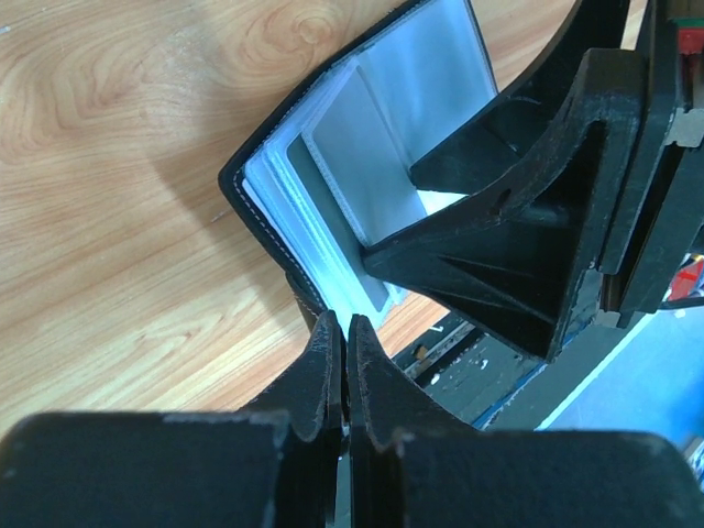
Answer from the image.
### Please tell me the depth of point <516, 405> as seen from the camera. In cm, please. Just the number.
34.2

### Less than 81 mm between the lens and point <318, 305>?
Nope

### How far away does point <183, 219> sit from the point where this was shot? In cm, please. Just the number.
18.0

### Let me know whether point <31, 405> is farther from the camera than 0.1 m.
Yep

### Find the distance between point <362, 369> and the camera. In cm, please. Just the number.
9.8

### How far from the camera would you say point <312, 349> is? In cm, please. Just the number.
11.1

